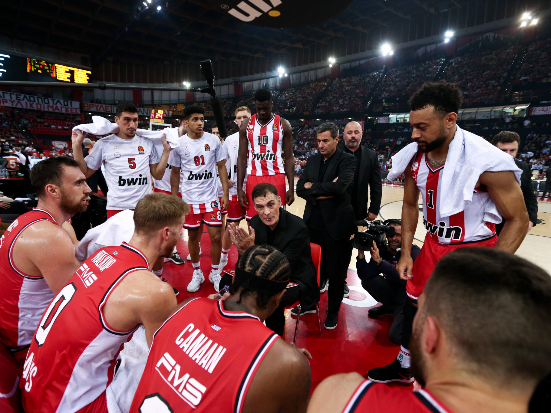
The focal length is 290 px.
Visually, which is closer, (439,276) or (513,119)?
(439,276)

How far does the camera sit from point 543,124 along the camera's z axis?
61.9 ft

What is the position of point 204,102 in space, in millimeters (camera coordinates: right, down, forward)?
(-7581, -11078, 30566)

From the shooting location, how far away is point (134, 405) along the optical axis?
112 centimetres

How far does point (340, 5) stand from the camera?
625cm

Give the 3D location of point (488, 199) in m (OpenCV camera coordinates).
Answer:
(1.32, -0.05, 1.83)

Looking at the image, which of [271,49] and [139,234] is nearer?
[139,234]

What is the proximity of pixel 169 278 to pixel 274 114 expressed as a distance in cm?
274

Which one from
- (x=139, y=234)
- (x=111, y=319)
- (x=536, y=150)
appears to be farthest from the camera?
(x=536, y=150)

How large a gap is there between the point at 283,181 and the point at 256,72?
26.8 meters

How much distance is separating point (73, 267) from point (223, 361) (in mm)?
1338

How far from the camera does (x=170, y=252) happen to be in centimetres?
187

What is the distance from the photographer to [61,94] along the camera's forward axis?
24.8 meters

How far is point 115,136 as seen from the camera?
11.4 feet

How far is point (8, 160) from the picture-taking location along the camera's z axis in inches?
319

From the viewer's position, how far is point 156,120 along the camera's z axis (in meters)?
11.2

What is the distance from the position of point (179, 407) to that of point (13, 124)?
30409 millimetres

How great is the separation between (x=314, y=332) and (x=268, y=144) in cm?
225

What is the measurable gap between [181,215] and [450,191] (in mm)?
1689

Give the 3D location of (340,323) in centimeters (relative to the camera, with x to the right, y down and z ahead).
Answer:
(71, 129, 319)

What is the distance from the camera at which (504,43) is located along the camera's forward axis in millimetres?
20478

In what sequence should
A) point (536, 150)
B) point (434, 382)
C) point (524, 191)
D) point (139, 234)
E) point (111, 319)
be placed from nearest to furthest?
point (434, 382) < point (111, 319) < point (139, 234) < point (524, 191) < point (536, 150)
